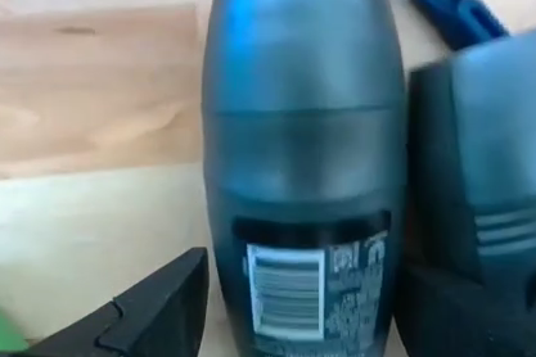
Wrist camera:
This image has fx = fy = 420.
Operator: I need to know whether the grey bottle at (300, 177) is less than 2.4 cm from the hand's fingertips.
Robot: No
